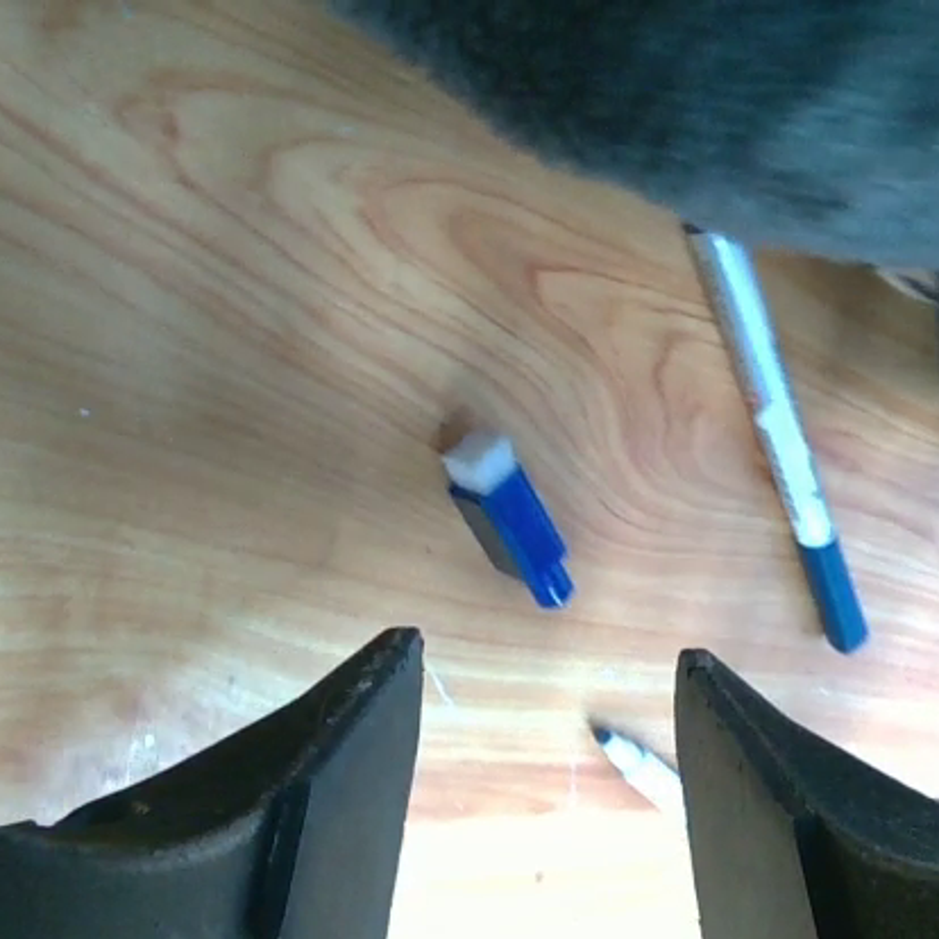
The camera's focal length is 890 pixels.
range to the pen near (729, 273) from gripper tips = 4.1 inches
